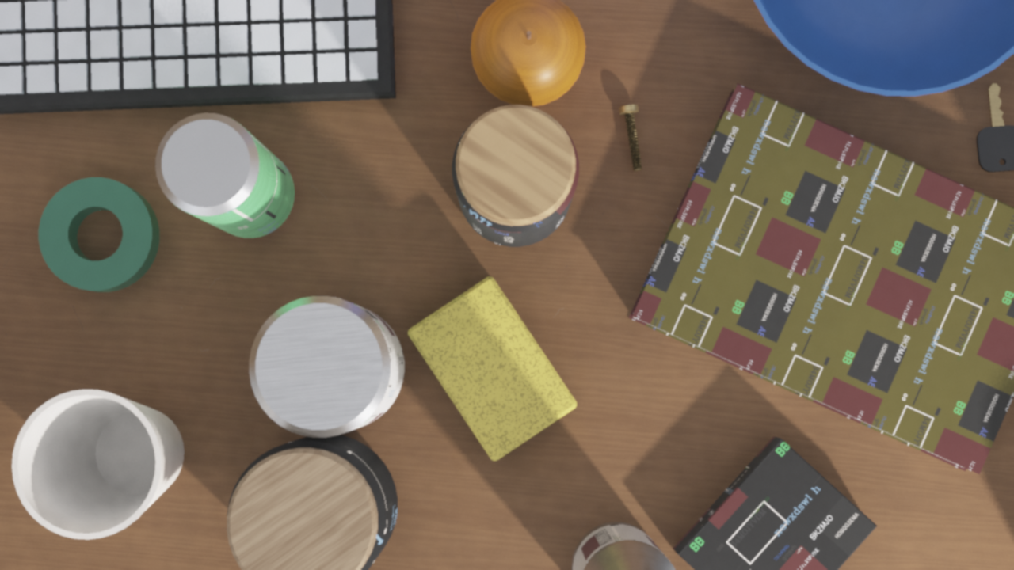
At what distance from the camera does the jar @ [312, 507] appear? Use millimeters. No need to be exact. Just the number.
768
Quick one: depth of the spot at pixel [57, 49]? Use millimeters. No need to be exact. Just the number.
882
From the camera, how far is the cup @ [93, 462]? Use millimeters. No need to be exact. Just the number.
874
